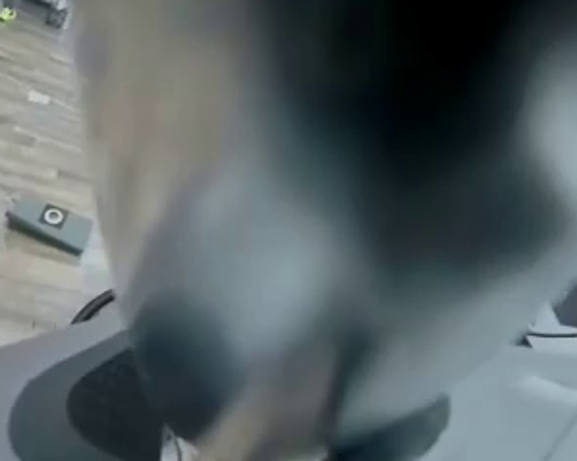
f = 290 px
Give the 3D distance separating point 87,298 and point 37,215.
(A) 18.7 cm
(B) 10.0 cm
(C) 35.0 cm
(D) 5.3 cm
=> C
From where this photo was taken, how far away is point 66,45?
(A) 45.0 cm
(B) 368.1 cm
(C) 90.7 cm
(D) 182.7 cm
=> D
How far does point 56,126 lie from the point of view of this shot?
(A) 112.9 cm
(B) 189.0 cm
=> A
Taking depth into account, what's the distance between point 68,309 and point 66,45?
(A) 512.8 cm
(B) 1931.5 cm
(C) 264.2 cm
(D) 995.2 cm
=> C
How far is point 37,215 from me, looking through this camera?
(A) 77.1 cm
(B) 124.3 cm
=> A
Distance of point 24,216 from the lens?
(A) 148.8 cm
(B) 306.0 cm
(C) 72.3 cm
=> C
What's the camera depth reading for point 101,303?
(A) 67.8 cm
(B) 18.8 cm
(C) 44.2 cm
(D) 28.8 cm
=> A
